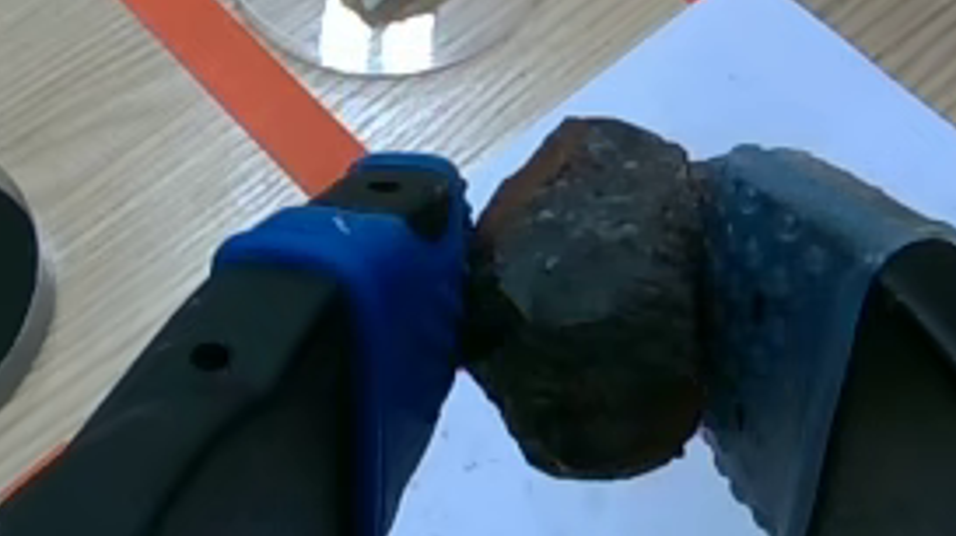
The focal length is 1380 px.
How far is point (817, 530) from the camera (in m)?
0.122
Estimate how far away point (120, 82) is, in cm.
36.8
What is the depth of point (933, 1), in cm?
37.8
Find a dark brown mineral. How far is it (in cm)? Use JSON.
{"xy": [583, 303], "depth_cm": 12.3}
